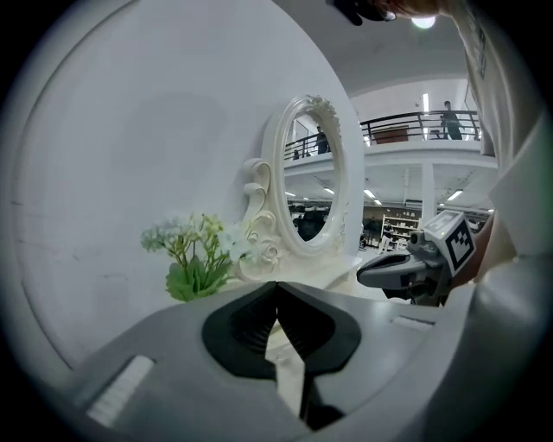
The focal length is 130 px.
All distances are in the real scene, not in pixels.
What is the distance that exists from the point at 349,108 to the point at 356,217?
3.244 ft

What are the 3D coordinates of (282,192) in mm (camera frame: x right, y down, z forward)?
(16, -76, 352)

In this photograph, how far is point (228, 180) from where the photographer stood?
1.037ft

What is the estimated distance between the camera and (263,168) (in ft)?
1.014

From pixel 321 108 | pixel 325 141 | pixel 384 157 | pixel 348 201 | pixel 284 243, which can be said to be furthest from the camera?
pixel 384 157

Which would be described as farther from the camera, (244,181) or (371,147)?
(371,147)

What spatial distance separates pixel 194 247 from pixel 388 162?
3493 millimetres

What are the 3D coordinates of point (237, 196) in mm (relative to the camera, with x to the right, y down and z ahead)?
(-104, -62, 334)

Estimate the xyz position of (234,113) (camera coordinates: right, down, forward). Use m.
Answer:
(-0.116, -0.298, 0.296)

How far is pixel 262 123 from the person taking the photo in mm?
355

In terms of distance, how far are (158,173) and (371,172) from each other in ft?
12.954

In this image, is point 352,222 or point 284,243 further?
point 352,222

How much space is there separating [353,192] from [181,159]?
989 mm

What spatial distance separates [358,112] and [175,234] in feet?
17.558

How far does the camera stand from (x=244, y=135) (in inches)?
12.81

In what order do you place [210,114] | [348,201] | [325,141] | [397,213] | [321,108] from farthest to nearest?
[397,213], [348,201], [325,141], [321,108], [210,114]

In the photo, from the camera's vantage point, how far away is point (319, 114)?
0.488 meters

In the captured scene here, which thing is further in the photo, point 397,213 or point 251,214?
point 397,213

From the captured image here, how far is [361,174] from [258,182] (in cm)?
112.8

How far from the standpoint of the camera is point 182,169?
0.244 meters

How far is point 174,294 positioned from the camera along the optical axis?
14.8cm

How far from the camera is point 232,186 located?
1.066ft

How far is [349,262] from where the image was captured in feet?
2.014
